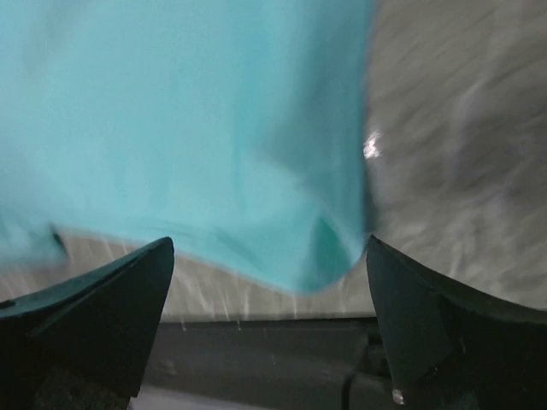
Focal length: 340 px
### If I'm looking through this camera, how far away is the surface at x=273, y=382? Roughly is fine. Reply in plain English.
Along the camera's viewing axis, the surface at x=273, y=382 is 0.31 m out.

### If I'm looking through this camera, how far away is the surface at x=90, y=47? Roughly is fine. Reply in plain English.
Along the camera's viewing axis, the surface at x=90, y=47 is 0.22 m out.

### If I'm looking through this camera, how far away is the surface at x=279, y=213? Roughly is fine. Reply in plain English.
Along the camera's viewing axis, the surface at x=279, y=213 is 0.21 m out.

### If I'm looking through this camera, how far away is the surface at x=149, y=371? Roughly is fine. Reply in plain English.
Along the camera's viewing axis, the surface at x=149, y=371 is 0.45 m out.

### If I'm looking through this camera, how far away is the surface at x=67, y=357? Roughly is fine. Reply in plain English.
Along the camera's viewing axis, the surface at x=67, y=357 is 0.08 m out.

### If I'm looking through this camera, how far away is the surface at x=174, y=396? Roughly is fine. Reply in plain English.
Along the camera's viewing axis, the surface at x=174, y=396 is 0.45 m out.

